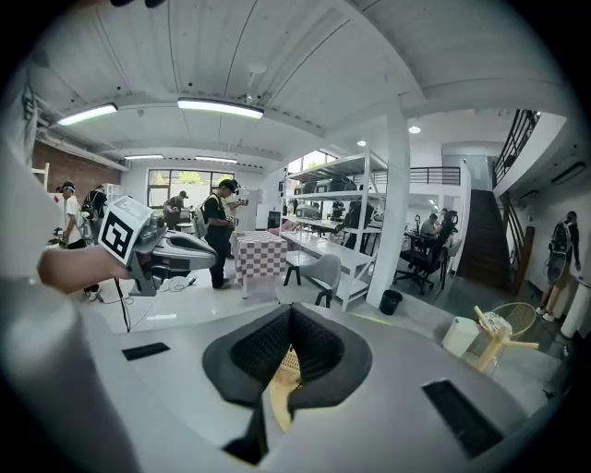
> I'd like the distance from the camera to the spot at x=253, y=123. (in feet)
Approx. 7.5 feet.
> Along the viewing direction, how far away is the spot at x=244, y=275 in feet?
Approx. 5.3 feet.
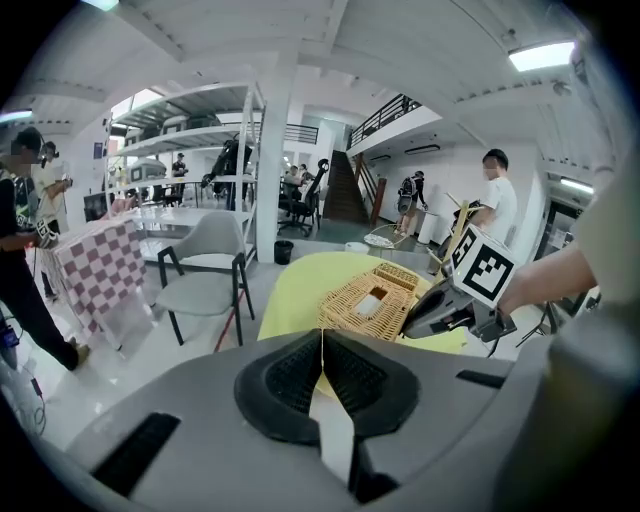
> I'd like the distance from the camera to the spot at x=215, y=326. (in feet)
Approx. 3.1 feet.
> Along the viewing direction, how far away is the spot at x=378, y=254 in feet?
Approx. 7.2 feet.
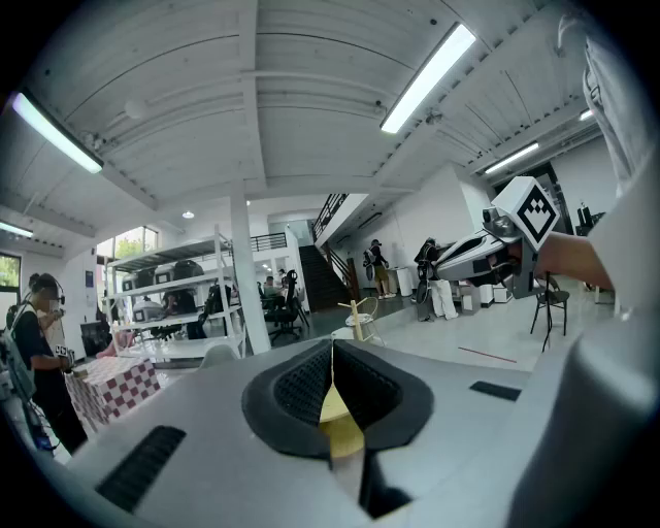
> I'd like the distance from the camera to the spot at x=434, y=296. (in feet)
Approx. 8.5 feet.
> Along the viewing direction, how far away is the spot at x=243, y=254 in feet?
Approx. 6.5 feet.
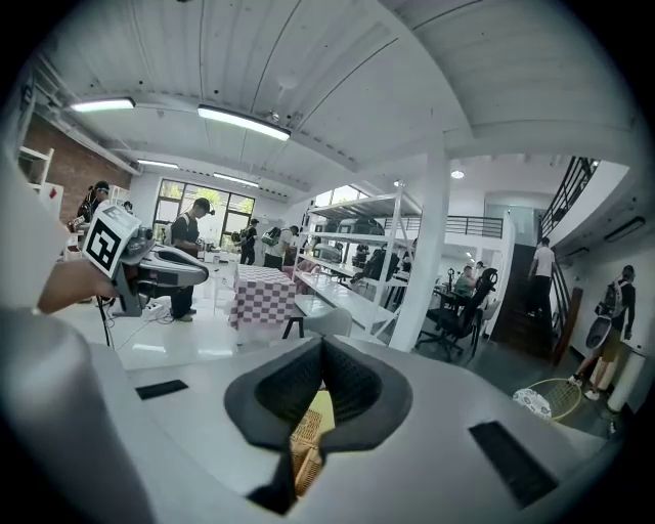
> I'd like the distance from the camera to the spot at x=411, y=329. (in feet)
Approx. 4.7 feet.
> Along the viewing direction, how far away is the spot at x=301, y=139 in feet?
Approx. 6.6 feet.
